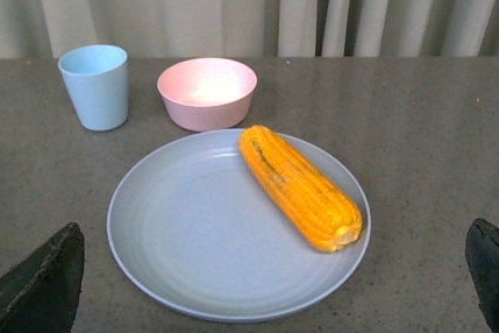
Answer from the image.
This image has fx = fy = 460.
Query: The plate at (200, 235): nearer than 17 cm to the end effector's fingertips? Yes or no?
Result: No
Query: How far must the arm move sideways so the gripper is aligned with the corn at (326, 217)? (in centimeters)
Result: right: 6.4
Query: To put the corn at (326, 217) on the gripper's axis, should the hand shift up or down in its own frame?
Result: down
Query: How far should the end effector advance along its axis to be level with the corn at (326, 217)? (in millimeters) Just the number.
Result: 211
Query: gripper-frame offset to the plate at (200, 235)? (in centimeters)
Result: left: 3.9, down: 21.4 and forward: 23.0
